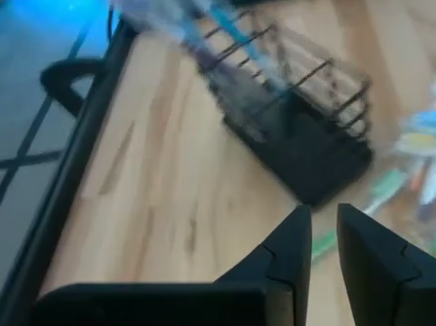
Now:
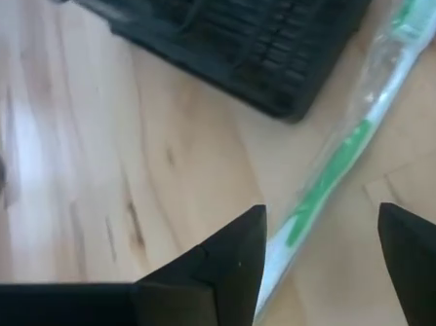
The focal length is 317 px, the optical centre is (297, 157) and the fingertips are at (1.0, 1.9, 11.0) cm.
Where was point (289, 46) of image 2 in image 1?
[323, 173]
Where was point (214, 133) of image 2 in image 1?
[262, 201]
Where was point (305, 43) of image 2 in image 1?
[331, 175]
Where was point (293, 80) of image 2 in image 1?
[320, 189]
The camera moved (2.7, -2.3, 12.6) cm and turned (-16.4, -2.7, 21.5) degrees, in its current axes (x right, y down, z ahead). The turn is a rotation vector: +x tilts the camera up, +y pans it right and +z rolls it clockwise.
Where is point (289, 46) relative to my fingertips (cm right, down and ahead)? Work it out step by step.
Same point in image 1: (323, 173)
Lens distortion: small
Corrected for the turn = (323, 173) rotated by (16.4, 2.7, -21.5) degrees = (326, 69)
Shift in x = 326 - 289 = 37 px
Pixels from centre = 326 - 297 = 29 px
Depth = (focal length * move right - pixels from centre * move ahead) / shift = (317 * 2.7 - 29 * 12.6) / 37 = (855.9 - 365.4) / 37 = 490.5 / 37 = 13.3 cm
Right of the camera = (x - centre x) * depth / focal length = (289 - 297) * 13.3 / 317 = -0.3 cm
Down from the camera = (y - centre y) * depth / focal length = (46 - 157) * 13.3 / 317 = -4.7 cm
From the fingertips = (right, down, depth) - fingertips = (-0.3, -4.7, 13.3) - (1.0, 1.9, 11.0) = (-1.3, -6.6, 2.3) cm
If I closed now, would that point be between the fingertips? no
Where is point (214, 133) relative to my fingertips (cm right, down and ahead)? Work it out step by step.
Same point in image 1: (262, 201)
Lens distortion: small
Corrected for the turn = (262, 201) rotated by (16.4, 2.7, -21.5) degrees = (278, 119)
Shift in x = 278 - 214 = 64 px
Pixels from centre = 278 - 297 = -19 px
Depth = (focal length * move right - pixels from centre * move ahead) / shift = (317 * 2.7 - (-19) * 12.6) / 64 = (855.9 - (-239.4)) / 64 = 1095.3 / 64 = 17.1 cm
Right of the camera = (x - centre x) * depth / focal length = (214 - 297) * 17.1 / 317 = -4.5 cm
Down from the camera = (y - centre y) * depth / focal length = (133 - 157) * 17.1 / 317 = -1.3 cm
From the fingertips = (right, down, depth) - fingertips = (-4.5, -1.3, 17.1) - (1.0, 1.9, 11.0) = (-5.5, -3.2, 6.1) cm
If I closed now, would that point be between the fingertips? no
